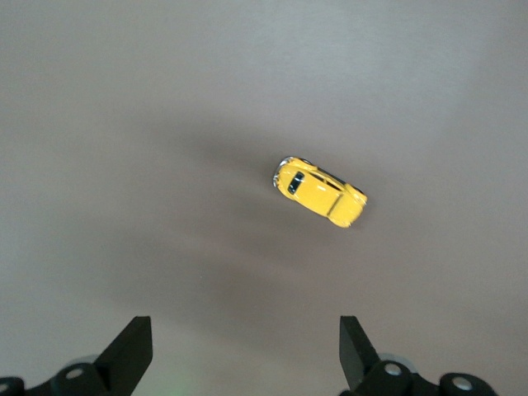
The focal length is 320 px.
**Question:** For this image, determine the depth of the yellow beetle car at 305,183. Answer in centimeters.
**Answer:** 34.9

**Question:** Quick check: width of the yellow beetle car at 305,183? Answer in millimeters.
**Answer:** 47

